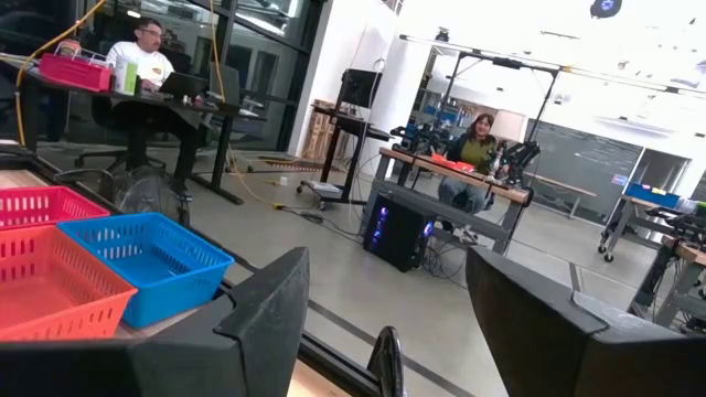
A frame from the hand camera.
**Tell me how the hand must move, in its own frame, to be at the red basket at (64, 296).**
0.303 m left, 0.158 m down, 0.198 m forward

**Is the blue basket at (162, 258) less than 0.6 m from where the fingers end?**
Yes

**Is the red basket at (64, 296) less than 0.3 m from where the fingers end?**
No

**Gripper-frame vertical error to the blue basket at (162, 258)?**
0.178 m down

